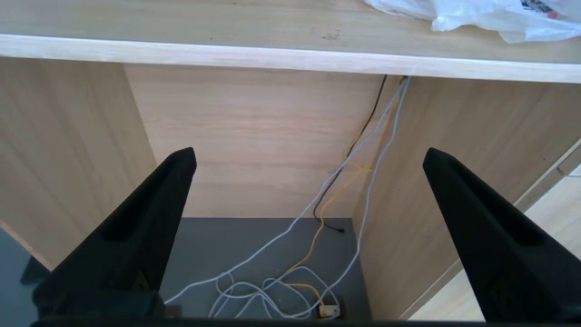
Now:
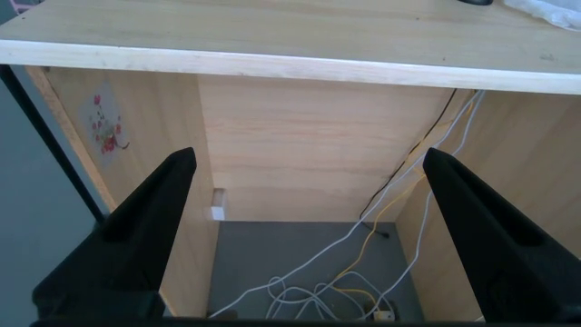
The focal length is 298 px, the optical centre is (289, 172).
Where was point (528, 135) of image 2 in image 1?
[440, 124]
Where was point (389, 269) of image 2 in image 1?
[341, 264]
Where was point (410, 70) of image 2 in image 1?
[163, 46]
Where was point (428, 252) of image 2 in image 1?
[374, 246]
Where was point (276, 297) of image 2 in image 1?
[223, 292]
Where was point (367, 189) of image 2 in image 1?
[316, 184]
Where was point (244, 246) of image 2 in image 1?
[197, 241]
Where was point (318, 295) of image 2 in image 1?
[265, 290]
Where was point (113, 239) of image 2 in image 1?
on the gripper
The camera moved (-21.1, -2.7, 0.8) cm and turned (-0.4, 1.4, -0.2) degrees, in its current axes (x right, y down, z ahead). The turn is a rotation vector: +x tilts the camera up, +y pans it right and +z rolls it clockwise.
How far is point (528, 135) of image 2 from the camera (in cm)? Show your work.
Match in image 1: (440, 124)
Lens distortion: small
Corrected for the turn = (440, 124) rotated by (0.4, -1.4, 0.2) degrees = (431, 123)
Parallax in x = 431 - 528 = -97 px
Pixels from centre = 431 - 289 = 142 px
Depth = (focal length · move right - pixels from centre · move ahead) / parallax = (298 · (-21.1) - 142 · 0.8) / (-97) = (-6287.8 - 113.6) / (-97) = -6401.4 / (-97) = 66.0 cm
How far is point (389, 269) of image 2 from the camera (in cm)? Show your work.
Match in image 1: (341, 264)
Lens distortion: small
Corrected for the turn = (341, 264) rotated by (0.4, -1.4, 0.2) degrees = (333, 262)
Parallax in x = 333 - 389 = -56 px
Pixels from centre = 333 - 289 = 44 px
Depth = (focal length · move right - pixels from centre · move ahead) / parallax = (298 · (-21.1) - 44 · 0.8) / (-56) = (-6287.8 - 35.2) / (-56) = -6323 / (-56) = 112.9 cm
